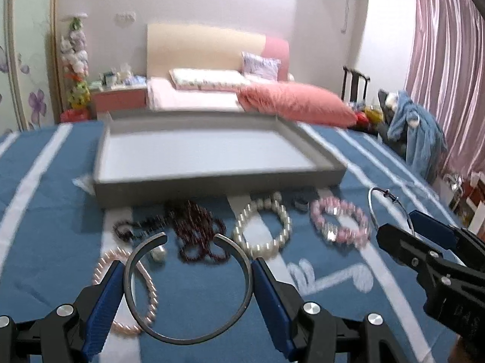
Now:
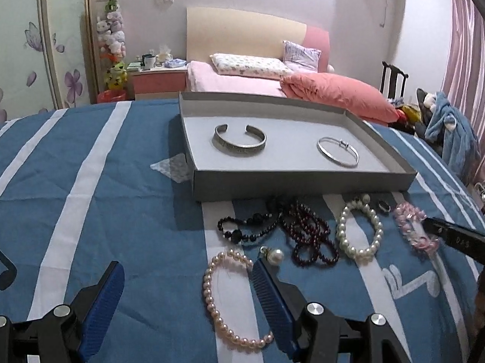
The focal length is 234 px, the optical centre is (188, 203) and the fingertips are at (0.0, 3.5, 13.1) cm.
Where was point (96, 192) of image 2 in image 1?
[28, 205]
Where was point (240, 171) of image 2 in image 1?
[139, 181]
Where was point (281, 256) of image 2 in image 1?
[165, 253]
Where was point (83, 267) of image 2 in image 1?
[10, 262]
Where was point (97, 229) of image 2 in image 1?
[23, 233]
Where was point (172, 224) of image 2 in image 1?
[78, 228]
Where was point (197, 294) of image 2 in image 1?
[86, 283]
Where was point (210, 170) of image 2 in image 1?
[110, 182]
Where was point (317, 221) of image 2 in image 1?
[211, 220]
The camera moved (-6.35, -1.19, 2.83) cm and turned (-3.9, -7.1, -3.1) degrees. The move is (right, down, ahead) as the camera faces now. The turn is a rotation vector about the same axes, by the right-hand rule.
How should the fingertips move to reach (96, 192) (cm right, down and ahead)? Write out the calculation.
Same point in image 1: (28, 205)
Lens distortion: too large to triangulate
Depth ≈ 20.3 cm
Right of the camera ≈ -8.4 cm
Down from the camera ≈ -1.0 cm
Offset = (right, down, depth) − fingertips = (-8.4, -1.0, 20.3) − (0.0, 3.5, 13.1) = (-8.4, -4.5, 7.2) cm
Between the fingers? no
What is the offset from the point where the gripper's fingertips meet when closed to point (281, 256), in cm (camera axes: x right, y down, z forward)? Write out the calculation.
Same point in image 1: (165, 253)
Lens distortion: too large to triangulate
Depth ≈ 15.0 cm
Right of the camera ≈ 6.5 cm
Down from the camera ≈ 3.7 cm
Offset = (right, down, depth) − fingertips = (6.5, 3.7, 15.0) − (0.0, 3.5, 13.1) = (6.5, 0.2, 1.9) cm
Between the fingers? no
